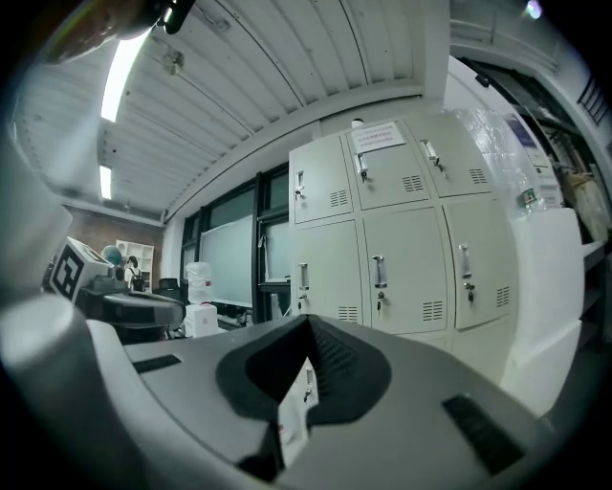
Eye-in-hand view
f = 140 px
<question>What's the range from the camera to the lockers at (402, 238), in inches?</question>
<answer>About 17.5 inches from the camera.</answer>
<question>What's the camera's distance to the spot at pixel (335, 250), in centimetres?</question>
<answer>Approximately 54.6 centimetres.</answer>
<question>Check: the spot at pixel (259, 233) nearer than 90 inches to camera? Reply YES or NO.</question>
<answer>YES</answer>
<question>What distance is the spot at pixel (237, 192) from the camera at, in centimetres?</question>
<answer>It's 229.8 centimetres away.</answer>
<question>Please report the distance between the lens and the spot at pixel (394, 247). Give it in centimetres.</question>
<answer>45.2 centimetres or so.</answer>
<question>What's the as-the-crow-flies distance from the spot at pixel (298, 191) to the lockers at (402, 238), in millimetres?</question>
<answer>Somewhere around 465 millimetres.</answer>
